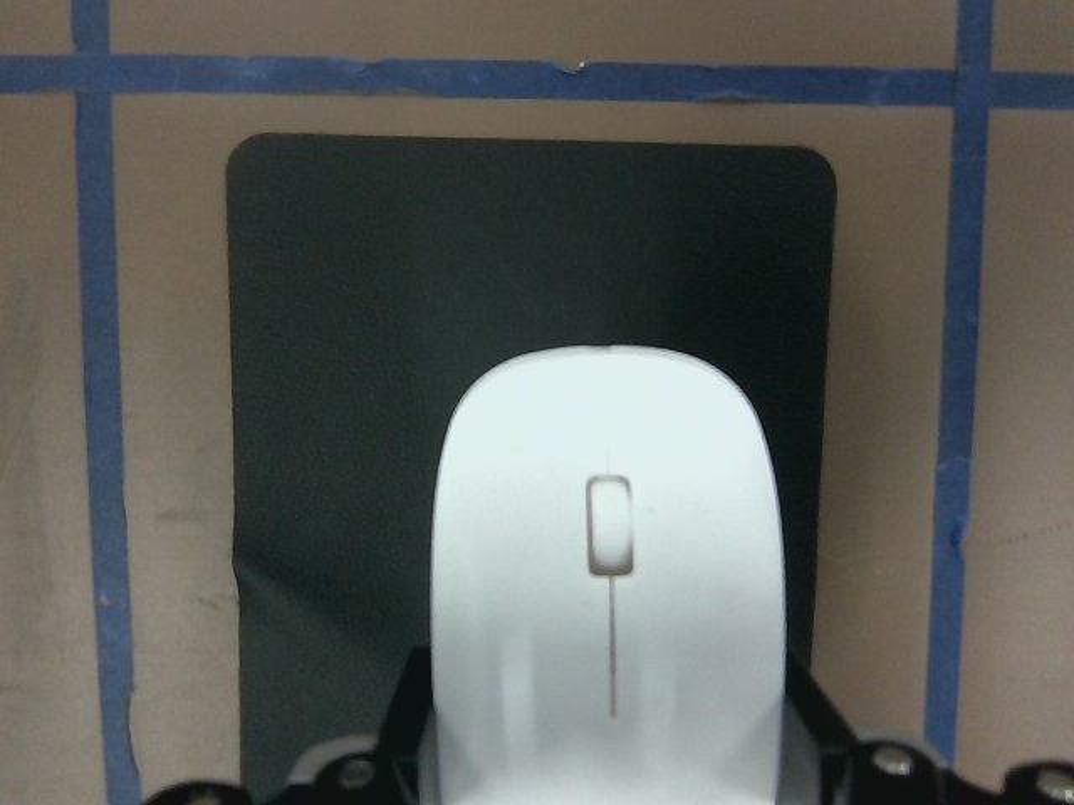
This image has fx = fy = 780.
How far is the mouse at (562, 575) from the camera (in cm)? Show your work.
Real size: about 5.9 cm
Edge pixels: (432, 575), (782, 575)
Apparent size = 782 - 432 = 350 px
Distance from the camera = focal length * real size / apparent size = 780 * 5.9 / 350 = 13.1 cm
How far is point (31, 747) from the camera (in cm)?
22.4
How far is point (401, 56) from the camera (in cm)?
20.9
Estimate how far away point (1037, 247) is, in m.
0.218
